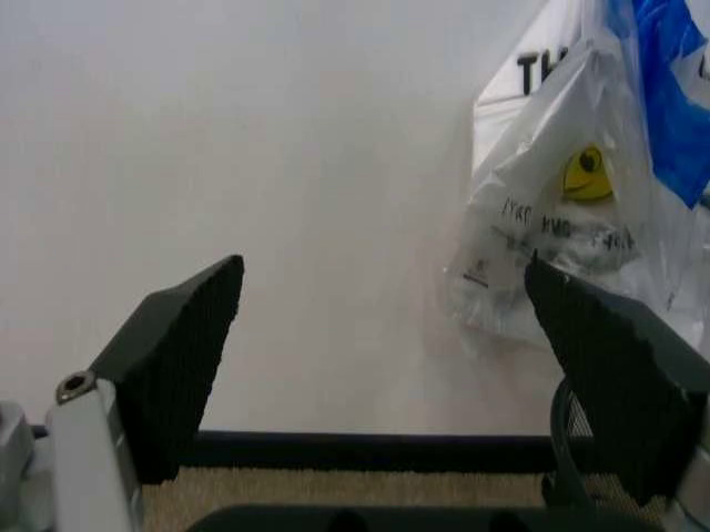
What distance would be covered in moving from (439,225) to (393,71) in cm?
14.5

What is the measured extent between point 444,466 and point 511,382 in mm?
130

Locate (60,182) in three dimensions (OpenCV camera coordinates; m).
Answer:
(-0.352, -0.077, 0.430)

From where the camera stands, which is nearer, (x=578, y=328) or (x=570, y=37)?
(x=578, y=328)

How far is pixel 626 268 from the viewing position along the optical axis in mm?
431

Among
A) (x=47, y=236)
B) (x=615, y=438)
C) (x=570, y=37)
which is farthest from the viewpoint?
(x=47, y=236)

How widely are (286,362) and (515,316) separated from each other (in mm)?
298

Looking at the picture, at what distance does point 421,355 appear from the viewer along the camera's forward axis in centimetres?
48.5

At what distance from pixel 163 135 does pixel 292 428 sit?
0.330 meters

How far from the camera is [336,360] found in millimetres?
487

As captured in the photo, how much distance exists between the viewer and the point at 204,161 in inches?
16.68

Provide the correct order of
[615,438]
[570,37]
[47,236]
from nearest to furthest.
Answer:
[615,438], [570,37], [47,236]

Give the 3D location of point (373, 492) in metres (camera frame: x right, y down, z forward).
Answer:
(0.028, 0.236, 0.503)

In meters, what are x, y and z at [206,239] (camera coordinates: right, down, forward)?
(-0.182, -0.026, 0.448)

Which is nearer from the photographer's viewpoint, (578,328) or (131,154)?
(578,328)

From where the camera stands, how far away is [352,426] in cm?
51.1

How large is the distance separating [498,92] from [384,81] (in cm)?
12.2

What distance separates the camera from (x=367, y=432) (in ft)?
1.683

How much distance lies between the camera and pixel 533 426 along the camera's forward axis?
51.5 cm

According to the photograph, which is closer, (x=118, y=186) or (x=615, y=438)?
(x=615, y=438)

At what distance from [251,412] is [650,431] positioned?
496mm

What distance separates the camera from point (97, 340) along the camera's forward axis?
1.585 ft

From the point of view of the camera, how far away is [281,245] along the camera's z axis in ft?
1.473
